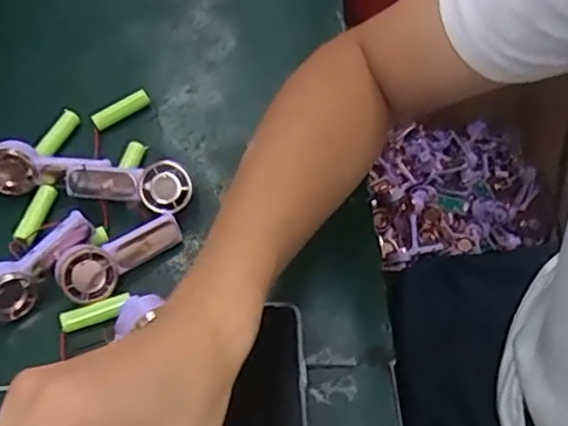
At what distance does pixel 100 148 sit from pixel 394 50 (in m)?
0.26

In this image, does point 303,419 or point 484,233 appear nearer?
point 303,419

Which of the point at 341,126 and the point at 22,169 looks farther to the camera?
the point at 22,169

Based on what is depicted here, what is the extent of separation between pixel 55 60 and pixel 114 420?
0.57m

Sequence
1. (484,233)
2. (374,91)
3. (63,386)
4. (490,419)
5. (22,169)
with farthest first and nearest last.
(484,233) → (490,419) → (22,169) → (374,91) → (63,386)

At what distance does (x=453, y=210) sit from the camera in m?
1.11

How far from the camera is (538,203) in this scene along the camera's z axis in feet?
3.79

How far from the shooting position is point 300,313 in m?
0.46

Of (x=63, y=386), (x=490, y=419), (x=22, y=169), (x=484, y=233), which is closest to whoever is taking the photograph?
(x=63, y=386)

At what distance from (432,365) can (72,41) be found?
50.6 cm

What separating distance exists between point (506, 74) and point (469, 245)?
29.64 inches

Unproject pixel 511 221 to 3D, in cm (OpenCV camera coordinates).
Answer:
(39.5, 1.5, 114.3)

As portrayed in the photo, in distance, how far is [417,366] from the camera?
1.961ft

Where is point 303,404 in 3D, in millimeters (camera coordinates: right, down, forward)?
(13, 127, 432)

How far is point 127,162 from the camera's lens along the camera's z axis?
0.53 m

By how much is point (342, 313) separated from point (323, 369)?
0.04m

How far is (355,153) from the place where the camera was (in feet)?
1.34

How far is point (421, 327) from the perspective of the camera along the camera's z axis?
60.7 centimetres

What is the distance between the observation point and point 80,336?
1.525 feet

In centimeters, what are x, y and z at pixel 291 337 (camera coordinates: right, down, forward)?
(0.5, 8.7, 45.5)

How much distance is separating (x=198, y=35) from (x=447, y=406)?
0.41 m

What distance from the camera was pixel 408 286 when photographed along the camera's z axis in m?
0.62
